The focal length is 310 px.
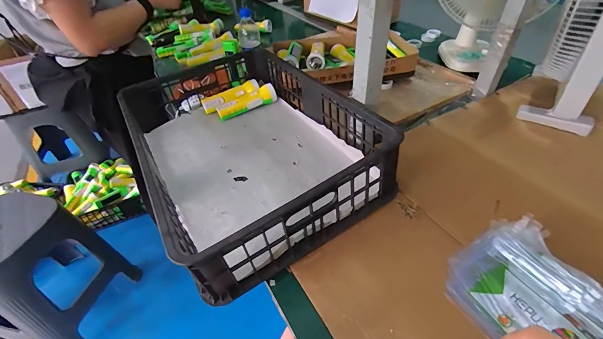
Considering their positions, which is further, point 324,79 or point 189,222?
point 324,79

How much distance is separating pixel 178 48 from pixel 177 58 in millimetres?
103

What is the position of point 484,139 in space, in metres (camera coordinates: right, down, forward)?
(0.430, -0.069, 0.716)

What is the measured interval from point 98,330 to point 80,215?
24.31 inches

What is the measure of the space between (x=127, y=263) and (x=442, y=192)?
1424 mm

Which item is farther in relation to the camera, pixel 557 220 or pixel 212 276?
pixel 557 220

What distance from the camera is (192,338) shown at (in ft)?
4.00

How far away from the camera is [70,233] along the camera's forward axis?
103.2cm

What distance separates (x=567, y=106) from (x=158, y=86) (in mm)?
973

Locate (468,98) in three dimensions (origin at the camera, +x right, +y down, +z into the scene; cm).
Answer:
(45.1, -19.2, 82.8)

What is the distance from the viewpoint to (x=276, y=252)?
1.586ft

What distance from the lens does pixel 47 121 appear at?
5.604 feet

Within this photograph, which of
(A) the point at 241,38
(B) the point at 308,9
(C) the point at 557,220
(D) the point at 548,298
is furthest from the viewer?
(B) the point at 308,9

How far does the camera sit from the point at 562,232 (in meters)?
0.50

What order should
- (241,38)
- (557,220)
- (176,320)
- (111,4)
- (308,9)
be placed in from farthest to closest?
1. (308,9)
2. (176,320)
3. (241,38)
4. (111,4)
5. (557,220)

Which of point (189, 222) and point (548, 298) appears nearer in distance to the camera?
point (548, 298)

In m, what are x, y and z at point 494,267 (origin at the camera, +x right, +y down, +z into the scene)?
(0.284, 0.144, 0.450)

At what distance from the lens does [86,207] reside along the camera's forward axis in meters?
1.53

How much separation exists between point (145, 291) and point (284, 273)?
1.04 meters

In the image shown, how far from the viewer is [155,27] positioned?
1.33m

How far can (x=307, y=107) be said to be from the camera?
766 mm

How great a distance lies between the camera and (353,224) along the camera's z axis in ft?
1.78

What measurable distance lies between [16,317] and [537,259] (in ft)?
4.64
